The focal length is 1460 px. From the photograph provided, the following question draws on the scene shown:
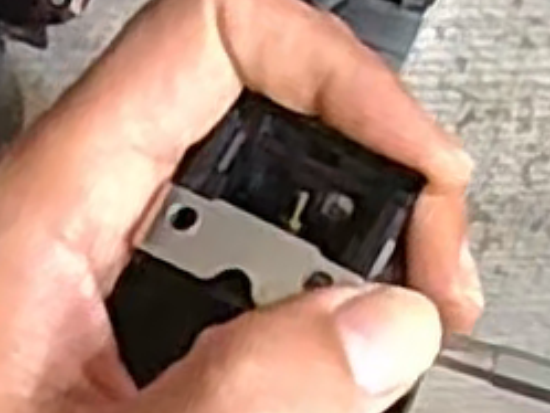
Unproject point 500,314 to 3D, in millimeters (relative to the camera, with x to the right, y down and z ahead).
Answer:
(48, 23, 310)

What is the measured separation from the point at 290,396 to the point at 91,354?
0.039 metres

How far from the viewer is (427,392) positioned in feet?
0.988

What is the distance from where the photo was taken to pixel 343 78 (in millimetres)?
233

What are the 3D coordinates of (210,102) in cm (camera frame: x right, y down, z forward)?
(-1.0, -1.7, 23.8)

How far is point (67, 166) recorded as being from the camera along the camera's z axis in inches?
9.00

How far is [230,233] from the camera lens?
0.763 ft

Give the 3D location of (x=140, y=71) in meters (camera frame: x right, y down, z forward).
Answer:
(-0.021, -0.021, 0.232)

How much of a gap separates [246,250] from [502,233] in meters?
0.101

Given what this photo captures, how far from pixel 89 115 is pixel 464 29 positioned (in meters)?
0.131

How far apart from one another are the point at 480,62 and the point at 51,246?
13.9 cm

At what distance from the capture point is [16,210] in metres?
0.228

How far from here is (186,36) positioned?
0.765 feet

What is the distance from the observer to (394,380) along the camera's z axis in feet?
0.728

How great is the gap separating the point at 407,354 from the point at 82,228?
0.177 ft

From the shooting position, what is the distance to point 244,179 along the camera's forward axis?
0.825ft

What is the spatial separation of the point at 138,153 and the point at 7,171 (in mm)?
20

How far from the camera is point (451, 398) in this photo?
0.987 ft

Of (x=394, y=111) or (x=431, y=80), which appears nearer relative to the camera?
(x=394, y=111)
